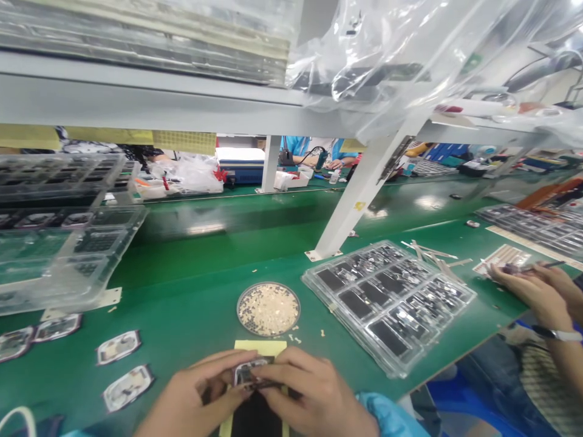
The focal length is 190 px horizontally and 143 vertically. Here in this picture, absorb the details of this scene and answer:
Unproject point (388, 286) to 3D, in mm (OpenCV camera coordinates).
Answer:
(209, 195, 430)

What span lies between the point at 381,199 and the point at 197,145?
1242 millimetres

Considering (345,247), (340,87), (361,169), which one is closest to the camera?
(340,87)

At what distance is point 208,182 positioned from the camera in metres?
0.685

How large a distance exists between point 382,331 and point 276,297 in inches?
7.56

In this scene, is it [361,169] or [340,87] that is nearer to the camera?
[340,87]

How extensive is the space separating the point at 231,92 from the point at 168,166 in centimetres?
67.0

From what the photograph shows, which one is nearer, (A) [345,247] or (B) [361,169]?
(B) [361,169]

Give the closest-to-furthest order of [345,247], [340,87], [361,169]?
[340,87] → [361,169] → [345,247]

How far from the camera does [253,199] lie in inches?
32.17

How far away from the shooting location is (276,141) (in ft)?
2.037

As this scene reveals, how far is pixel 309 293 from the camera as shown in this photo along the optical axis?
1.306 ft

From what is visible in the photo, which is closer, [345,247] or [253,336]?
[253,336]

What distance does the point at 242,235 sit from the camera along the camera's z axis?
60.4cm

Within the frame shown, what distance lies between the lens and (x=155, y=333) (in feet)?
0.971

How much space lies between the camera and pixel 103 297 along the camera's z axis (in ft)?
1.058

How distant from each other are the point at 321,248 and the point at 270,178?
42.2cm

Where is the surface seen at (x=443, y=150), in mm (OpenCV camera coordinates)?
(3769, -2270, 4966)

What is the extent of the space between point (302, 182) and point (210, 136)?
1.484 ft

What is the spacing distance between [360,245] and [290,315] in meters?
0.328

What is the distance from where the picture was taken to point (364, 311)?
368mm

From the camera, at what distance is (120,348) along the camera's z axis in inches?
10.59

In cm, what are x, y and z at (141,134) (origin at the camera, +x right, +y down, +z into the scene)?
(-38.7, -28.9, 45.6)
